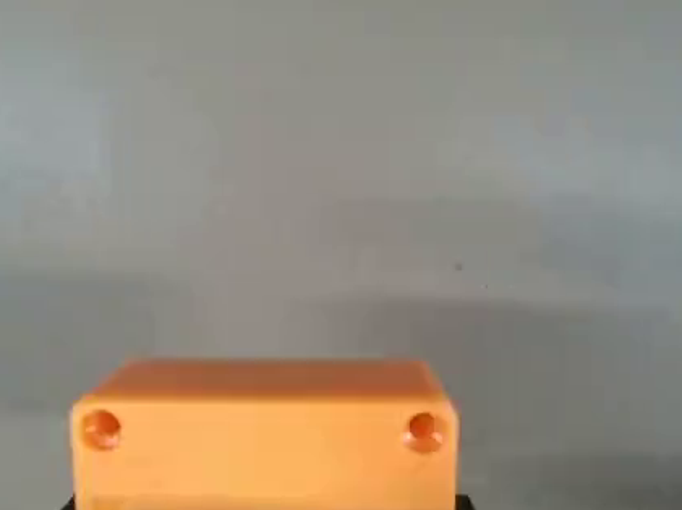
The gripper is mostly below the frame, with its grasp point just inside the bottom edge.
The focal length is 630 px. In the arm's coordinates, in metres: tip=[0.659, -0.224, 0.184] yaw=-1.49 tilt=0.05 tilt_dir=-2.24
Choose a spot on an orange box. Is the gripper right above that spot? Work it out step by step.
Orange box: pixel (188, 449)
Going straight down, the gripper lands at: (285, 343)
Gap right in the image ≈ -0.016 m
Gap up in the image ≈ 0.027 m, ignoring height (the point only appears below the landing spot because of the viewpoint)
Image right, in the arm's axes = (cos(yaw), sin(yaw)) = (cos(-1.49), sin(-1.49)) = (0.081, -0.997)
Image up, in the arm's axes = (-sin(yaw), cos(yaw)) = (0.997, 0.081)
Move = gap right · image right + gap up · image up = -0.016 · (0.081, -0.997) + 0.027 · (0.997, 0.081) = (0.026, 0.018) m
Goal = tip + move = (0.659, -0.224) + (0.026, 0.018) = (0.685, -0.206) m
Length of the move = √(0.026² + 0.018²) = 0.032 m
Lined up (within 0.02 m)? 0.032 ≥ 0.02, so no
